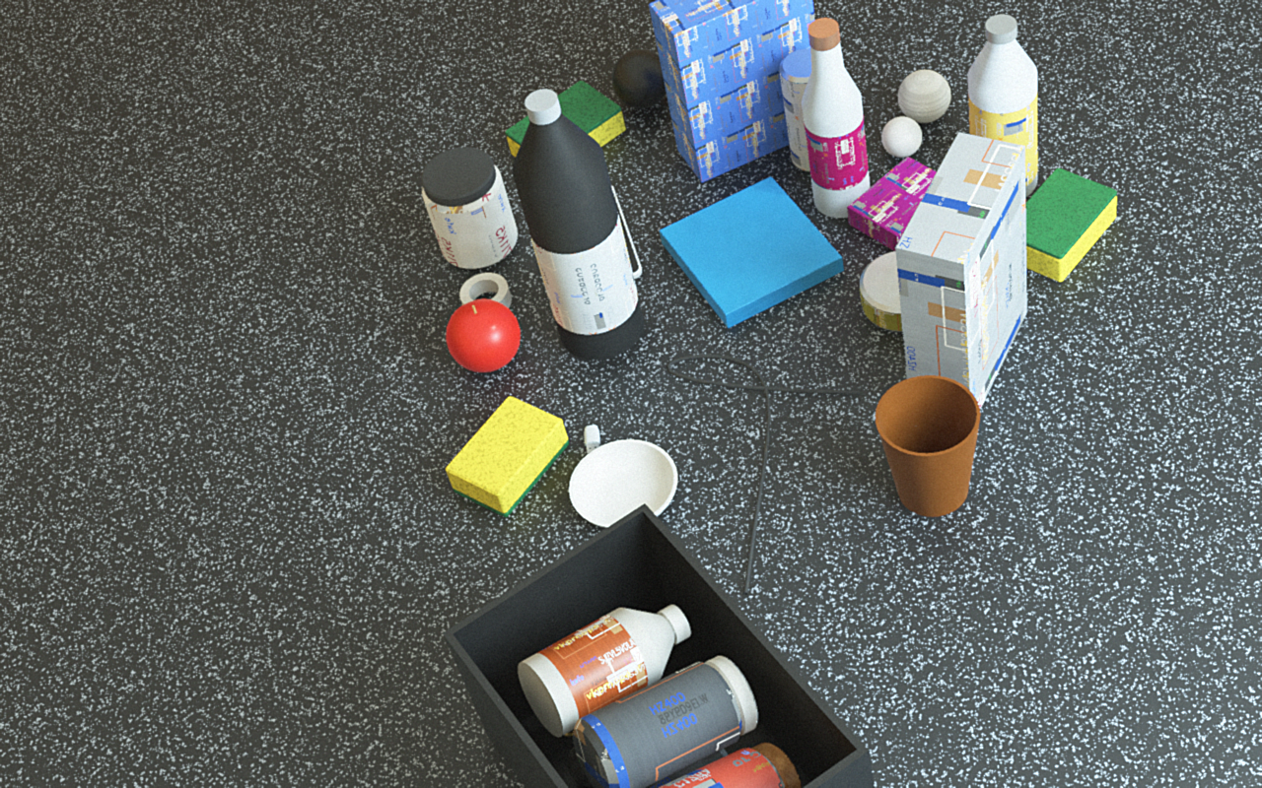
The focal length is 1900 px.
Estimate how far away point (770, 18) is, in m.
1.952
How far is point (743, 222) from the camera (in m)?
1.991
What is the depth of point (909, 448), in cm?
175.5
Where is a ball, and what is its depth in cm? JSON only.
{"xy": [924, 96], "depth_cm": 203.1}
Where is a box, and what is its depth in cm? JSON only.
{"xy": [891, 202], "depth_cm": 196.5}
